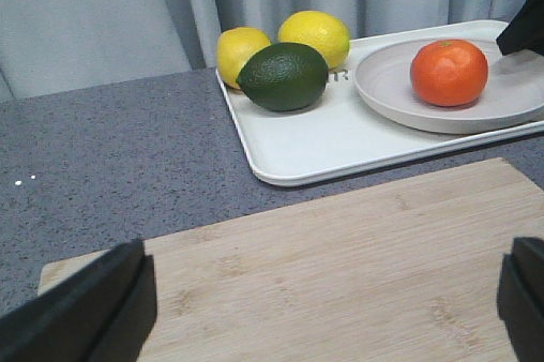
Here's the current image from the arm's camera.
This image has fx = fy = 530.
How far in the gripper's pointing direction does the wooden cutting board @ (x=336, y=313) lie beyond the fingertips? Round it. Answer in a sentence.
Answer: The approach-axis offset between the TCP and the wooden cutting board @ (x=336, y=313) is 14 centimetres.
